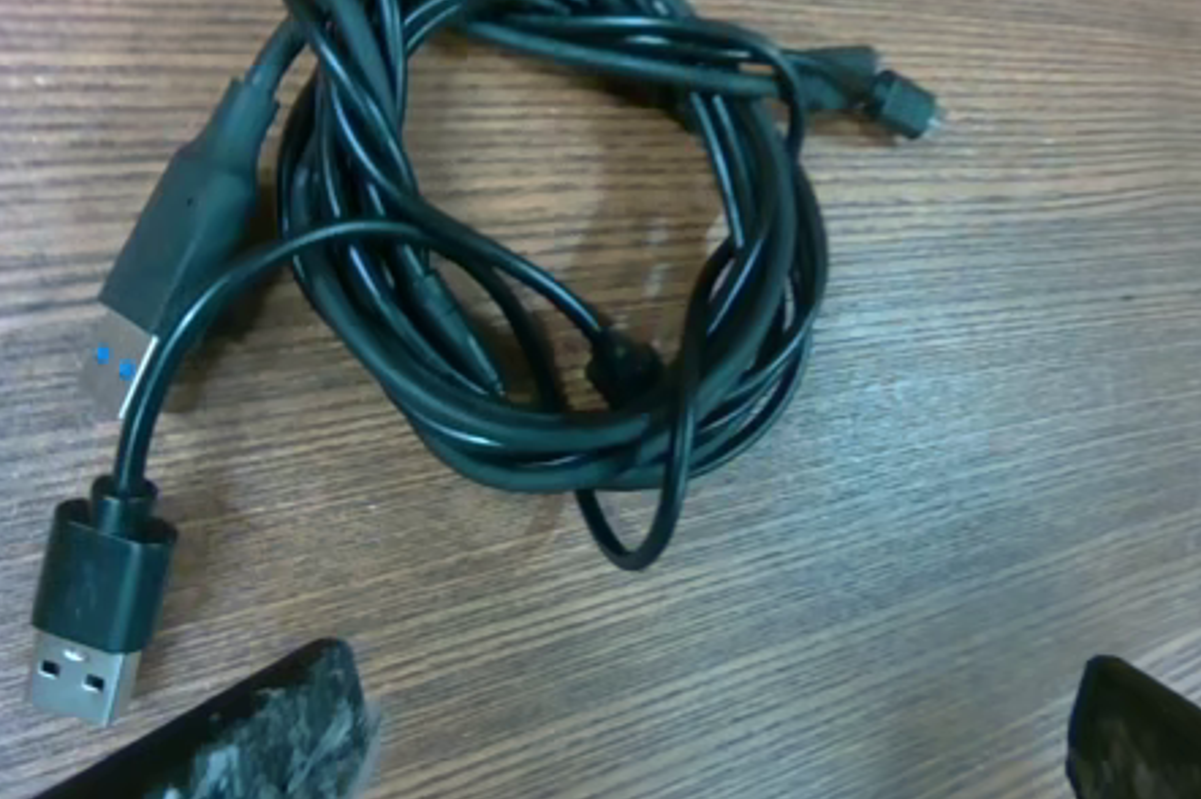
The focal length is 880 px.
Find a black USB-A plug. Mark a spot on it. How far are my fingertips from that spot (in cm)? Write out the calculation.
Where the fingertips would meet: at (720, 694), depth ≈ 9.5 cm
Black USB-A plug: at (188, 235), depth ≈ 11.8 cm
Ahead = object depth − fingertip depth = 11.8 − 9.5 = 2.3 cm
Right of the fingertips ≈ -7.2 cm
Down from the fingertips ≈ -5.4 cm
Distance = √(ahead² + right² + down²) = √(2.3² + (-7.2)² + (-5.4)²) = 9.3 cm
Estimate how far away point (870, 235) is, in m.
0.196
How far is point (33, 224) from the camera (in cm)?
12.4
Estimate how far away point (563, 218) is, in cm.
16.2
